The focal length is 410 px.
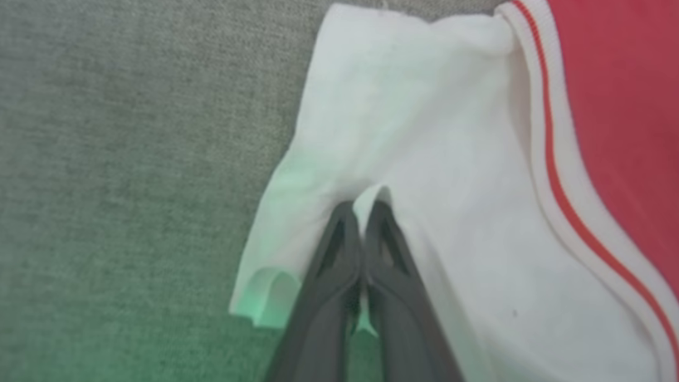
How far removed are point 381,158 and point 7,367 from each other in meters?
0.09

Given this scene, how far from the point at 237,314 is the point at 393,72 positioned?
0.07m

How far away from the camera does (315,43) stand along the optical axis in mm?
98

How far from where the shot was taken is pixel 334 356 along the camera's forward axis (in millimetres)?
65

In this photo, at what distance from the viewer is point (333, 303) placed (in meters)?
0.07

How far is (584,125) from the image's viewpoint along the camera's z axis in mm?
105

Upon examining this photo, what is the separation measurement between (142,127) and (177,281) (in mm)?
38

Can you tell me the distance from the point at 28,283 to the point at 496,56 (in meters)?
0.12

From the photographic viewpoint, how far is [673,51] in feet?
0.39

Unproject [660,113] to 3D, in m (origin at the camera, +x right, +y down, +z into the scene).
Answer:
(0.096, -0.023, 0.113)

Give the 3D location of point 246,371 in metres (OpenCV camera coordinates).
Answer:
(-0.021, 0.042, 0.102)

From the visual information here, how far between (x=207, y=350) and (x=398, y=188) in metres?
0.06

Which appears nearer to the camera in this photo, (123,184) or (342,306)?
(342,306)

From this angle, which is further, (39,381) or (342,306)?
(39,381)

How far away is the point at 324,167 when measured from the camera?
0.312 feet

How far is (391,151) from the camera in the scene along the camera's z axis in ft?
0.32

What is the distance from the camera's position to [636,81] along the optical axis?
111mm

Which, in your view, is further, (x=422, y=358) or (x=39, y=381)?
(x=39, y=381)

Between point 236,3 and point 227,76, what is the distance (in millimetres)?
21

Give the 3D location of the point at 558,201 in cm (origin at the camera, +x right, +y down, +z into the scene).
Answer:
(5.7, 0.3, 10.3)

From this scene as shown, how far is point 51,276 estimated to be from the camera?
0.316ft
